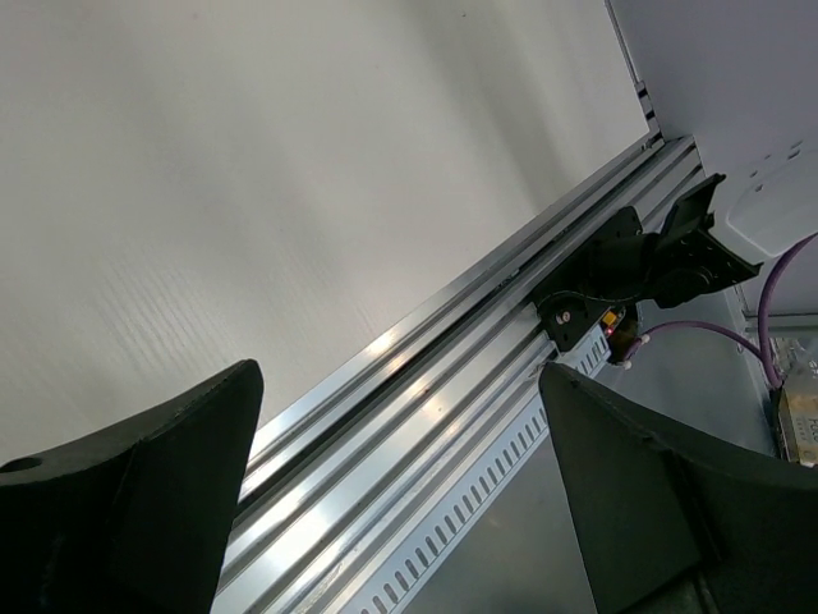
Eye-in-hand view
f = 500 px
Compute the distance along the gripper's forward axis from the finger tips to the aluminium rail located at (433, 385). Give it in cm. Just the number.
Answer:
12.5
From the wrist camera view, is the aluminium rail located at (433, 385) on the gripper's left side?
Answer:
No
